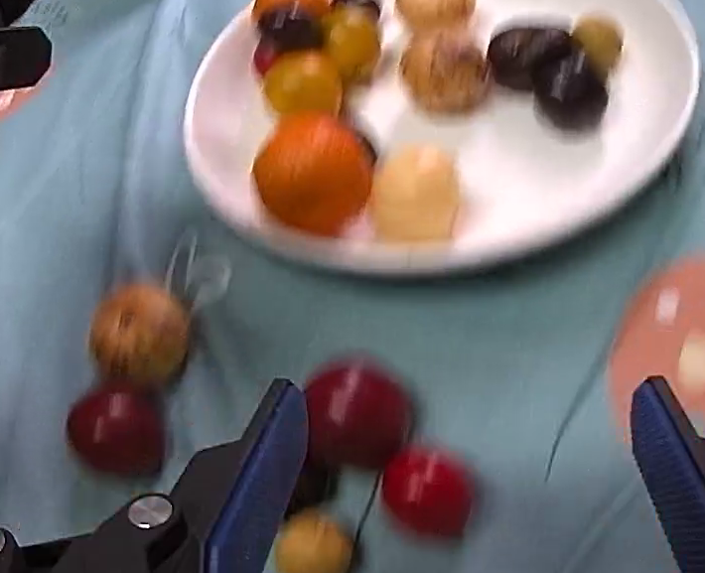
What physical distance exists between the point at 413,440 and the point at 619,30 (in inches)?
8.57

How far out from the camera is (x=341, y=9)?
0.297 meters

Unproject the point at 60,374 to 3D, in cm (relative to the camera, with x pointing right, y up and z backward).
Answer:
(-14.5, -4.5, -27.3)

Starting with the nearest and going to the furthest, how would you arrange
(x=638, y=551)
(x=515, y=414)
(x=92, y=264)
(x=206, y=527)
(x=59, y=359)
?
(x=206, y=527) < (x=638, y=551) < (x=515, y=414) < (x=59, y=359) < (x=92, y=264)

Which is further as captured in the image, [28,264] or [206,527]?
[28,264]

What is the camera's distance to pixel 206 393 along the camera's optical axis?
0.809 ft

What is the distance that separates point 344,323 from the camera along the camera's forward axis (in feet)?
0.804

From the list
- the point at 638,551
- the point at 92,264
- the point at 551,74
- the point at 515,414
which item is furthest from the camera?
the point at 92,264

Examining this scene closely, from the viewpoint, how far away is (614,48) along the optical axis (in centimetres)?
26.2

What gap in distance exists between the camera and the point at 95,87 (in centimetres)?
39.2

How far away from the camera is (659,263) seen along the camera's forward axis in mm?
219

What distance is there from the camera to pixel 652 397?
10.1 cm

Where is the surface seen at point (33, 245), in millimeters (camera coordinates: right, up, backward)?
(-190, 19, -324)

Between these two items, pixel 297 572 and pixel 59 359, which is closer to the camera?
pixel 297 572

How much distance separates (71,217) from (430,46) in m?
0.220

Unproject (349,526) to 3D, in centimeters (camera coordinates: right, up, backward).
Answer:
(-0.4, -8.5, -20.5)

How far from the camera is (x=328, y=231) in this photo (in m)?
0.234

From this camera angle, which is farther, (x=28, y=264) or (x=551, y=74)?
(x=28, y=264)

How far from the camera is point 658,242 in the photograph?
22.4 cm

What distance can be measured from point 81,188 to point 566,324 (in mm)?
280

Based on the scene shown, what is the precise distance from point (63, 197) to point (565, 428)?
0.303 metres

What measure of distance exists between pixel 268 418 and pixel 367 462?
0.319ft

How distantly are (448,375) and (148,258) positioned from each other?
158mm
